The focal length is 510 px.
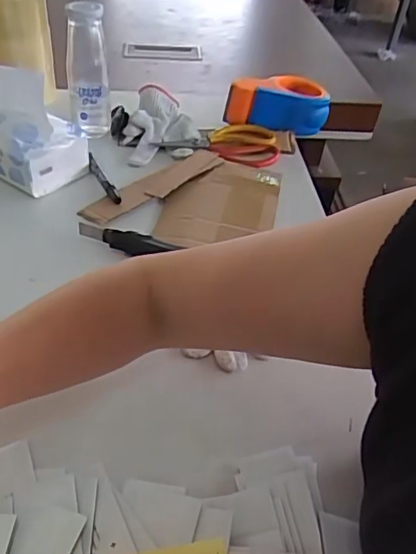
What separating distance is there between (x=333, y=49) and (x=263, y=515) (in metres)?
1.034

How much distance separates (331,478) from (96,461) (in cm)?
18.7

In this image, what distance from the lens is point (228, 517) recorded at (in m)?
0.325

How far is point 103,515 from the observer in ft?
1.061

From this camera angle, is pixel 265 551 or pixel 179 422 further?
pixel 179 422

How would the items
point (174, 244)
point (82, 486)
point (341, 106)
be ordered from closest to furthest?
point (82, 486) < point (174, 244) < point (341, 106)

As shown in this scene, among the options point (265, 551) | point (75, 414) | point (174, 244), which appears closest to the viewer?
point (265, 551)

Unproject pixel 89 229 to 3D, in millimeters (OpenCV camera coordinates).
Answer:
(-138, -53, 602)

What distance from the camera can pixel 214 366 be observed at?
467mm

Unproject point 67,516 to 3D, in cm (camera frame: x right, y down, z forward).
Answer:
(-9.2, 15.8, 31.4)

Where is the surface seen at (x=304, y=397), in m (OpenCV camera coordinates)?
(0.083, 0.105, 0.443)

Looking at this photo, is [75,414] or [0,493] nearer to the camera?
[0,493]

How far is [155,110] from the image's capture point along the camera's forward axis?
2.703ft

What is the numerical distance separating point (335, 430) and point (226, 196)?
0.359 meters

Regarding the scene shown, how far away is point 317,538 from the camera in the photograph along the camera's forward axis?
0.318 metres

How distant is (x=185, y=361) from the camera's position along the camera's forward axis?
18.45 inches

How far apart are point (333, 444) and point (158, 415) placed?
14.7 cm

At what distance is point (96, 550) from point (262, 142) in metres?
0.628

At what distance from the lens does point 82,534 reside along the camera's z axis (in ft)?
1.002

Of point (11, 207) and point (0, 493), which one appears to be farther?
point (11, 207)

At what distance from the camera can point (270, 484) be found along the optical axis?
0.360 metres

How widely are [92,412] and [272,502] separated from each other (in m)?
0.165

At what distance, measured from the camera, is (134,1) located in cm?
142.7
